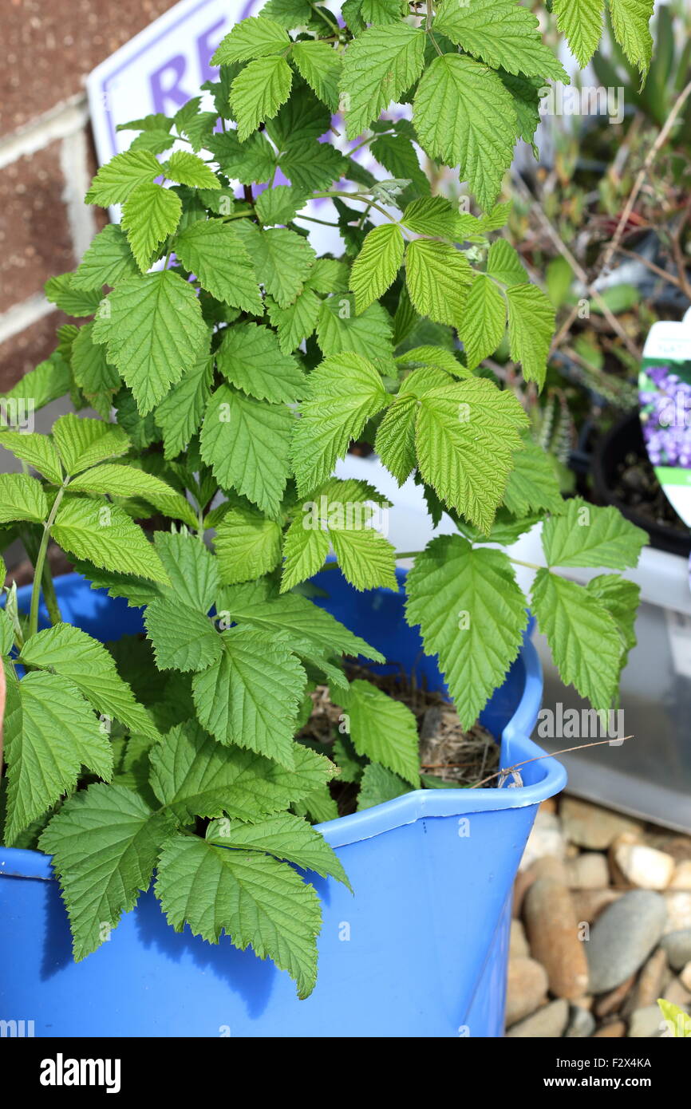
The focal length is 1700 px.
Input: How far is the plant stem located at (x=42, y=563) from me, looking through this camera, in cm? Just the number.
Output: 66.8
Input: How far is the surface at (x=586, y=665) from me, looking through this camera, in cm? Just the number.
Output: 70.1
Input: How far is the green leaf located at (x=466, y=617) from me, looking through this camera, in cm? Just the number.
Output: 69.5
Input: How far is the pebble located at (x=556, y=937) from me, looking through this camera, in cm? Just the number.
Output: 94.9
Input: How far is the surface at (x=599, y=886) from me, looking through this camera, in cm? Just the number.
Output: 100.2
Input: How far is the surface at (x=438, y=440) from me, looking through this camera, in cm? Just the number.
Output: 63.3
